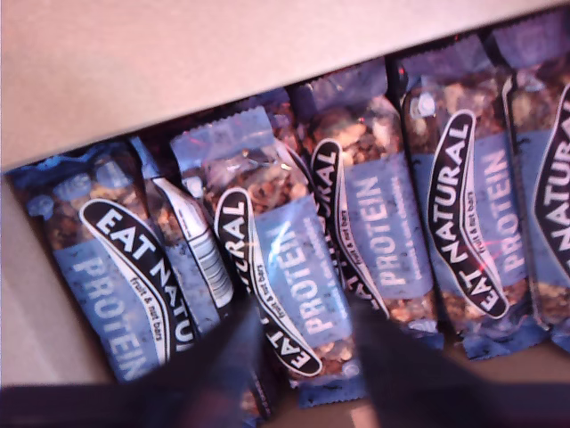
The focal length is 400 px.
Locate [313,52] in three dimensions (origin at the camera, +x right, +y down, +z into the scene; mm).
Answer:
(7, -49, 119)

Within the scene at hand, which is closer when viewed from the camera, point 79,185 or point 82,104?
point 82,104

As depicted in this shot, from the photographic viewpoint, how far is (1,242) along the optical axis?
129 mm

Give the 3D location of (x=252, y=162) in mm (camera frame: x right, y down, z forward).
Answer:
(-15, -22, 155)

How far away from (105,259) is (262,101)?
8.4cm

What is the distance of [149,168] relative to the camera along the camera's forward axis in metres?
0.147

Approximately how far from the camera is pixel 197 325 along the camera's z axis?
167 mm

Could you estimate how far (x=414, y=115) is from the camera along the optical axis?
160 mm

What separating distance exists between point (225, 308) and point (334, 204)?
63mm

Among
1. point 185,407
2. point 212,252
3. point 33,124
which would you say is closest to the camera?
point 185,407

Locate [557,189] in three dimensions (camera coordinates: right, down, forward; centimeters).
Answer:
(10.6, -1.2, 16.1)

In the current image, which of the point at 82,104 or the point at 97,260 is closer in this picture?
the point at 82,104

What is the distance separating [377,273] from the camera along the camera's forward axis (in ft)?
0.587

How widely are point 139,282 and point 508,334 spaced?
16.0 centimetres

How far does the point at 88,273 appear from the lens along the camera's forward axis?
0.486ft

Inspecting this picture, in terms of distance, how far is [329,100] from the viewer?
16.5 cm

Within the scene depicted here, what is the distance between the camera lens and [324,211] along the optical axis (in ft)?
0.583

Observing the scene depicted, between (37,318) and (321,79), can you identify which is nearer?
(37,318)

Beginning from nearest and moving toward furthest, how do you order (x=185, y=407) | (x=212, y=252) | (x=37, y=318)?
(x=185, y=407), (x=37, y=318), (x=212, y=252)

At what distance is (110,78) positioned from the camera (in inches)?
4.25

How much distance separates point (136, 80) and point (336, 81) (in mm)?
82

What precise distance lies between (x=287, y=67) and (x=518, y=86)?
96mm

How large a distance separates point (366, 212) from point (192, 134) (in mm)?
78
